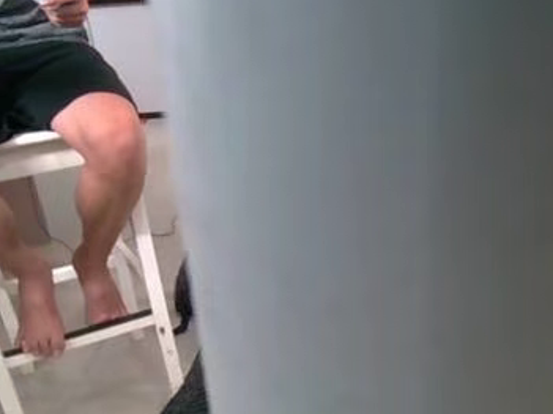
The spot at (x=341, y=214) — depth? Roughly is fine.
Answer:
5 cm
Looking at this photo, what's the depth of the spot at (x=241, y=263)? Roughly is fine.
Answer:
5 cm
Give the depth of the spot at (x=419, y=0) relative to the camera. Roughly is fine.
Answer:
4 cm
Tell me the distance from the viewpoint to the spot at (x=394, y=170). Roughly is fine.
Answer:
4 cm
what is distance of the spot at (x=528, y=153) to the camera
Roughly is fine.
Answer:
4 cm
